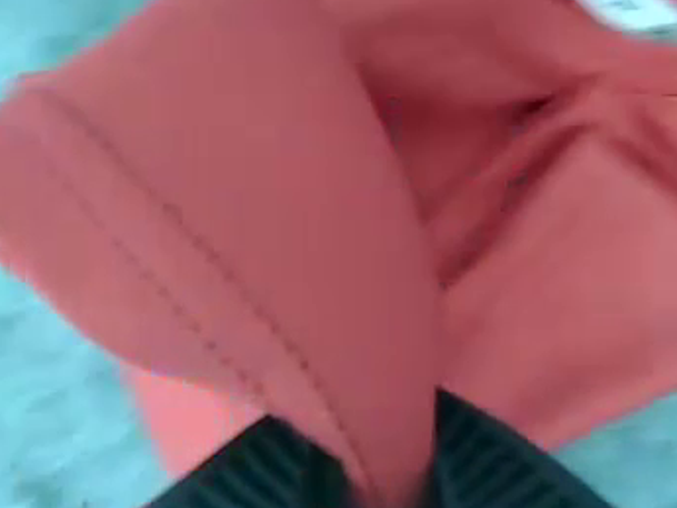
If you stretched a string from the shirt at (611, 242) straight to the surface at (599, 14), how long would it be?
5.5 cm
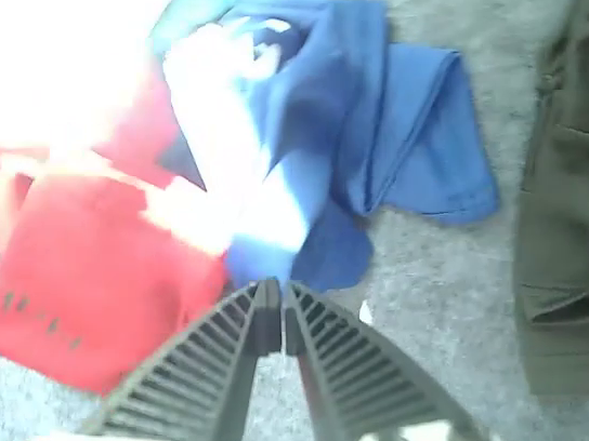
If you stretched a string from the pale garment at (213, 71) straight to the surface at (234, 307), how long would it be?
10.5 cm
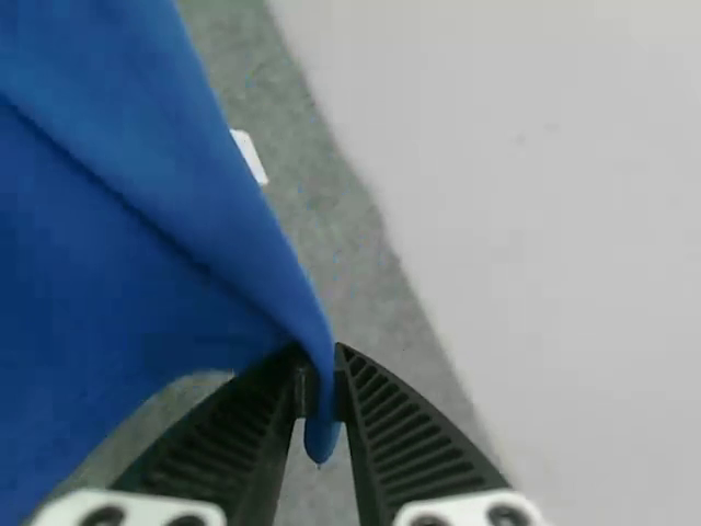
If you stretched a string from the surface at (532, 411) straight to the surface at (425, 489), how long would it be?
40.8 cm
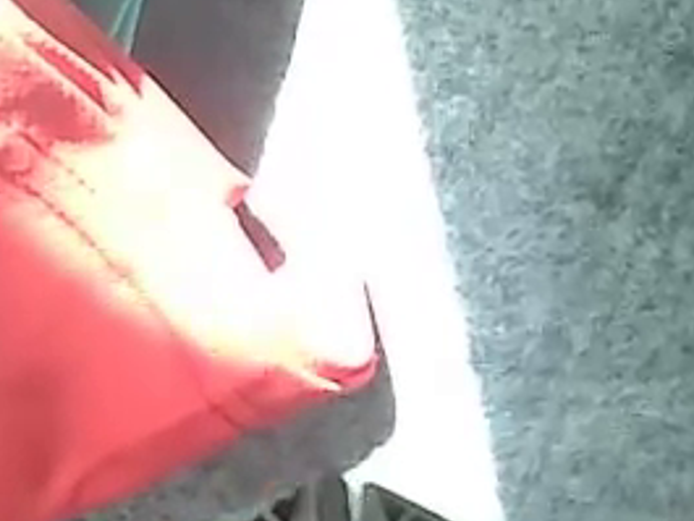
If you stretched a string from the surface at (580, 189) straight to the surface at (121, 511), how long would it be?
11.4 cm
